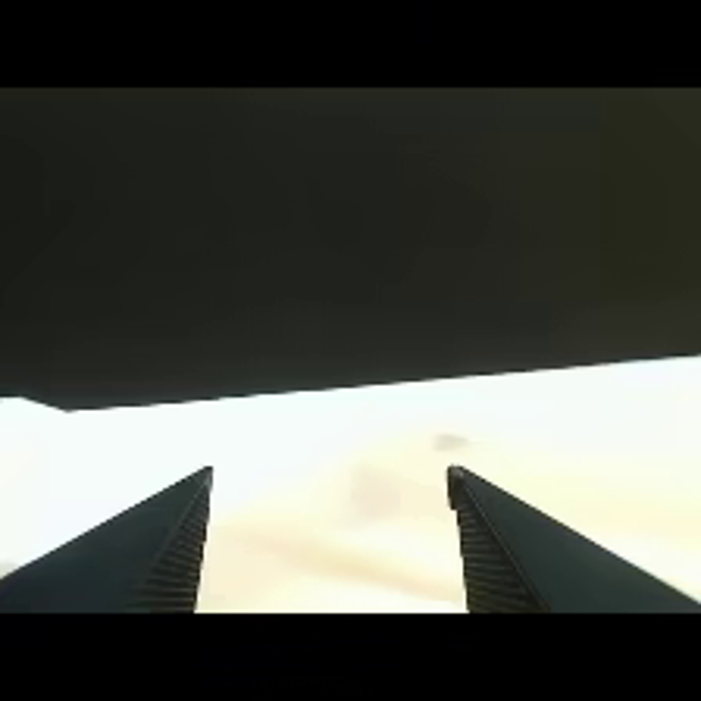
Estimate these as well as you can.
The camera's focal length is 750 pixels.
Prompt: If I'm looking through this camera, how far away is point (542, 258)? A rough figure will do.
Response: From the viewpoint of this photo, point (542, 258) is 15 inches away.

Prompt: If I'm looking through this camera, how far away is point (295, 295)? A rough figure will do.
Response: From the viewpoint of this photo, point (295, 295) is 14 inches away.

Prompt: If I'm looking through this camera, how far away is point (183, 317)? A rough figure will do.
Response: From the viewpoint of this photo, point (183, 317) is 13 inches away.

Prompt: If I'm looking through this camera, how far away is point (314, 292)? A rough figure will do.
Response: From the viewpoint of this photo, point (314, 292) is 14 inches away.

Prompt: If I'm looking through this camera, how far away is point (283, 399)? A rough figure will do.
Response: From the viewpoint of this photo, point (283, 399) is 14 inches away.

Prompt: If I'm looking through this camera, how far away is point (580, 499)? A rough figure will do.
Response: From the viewpoint of this photo, point (580, 499) is 14 inches away.

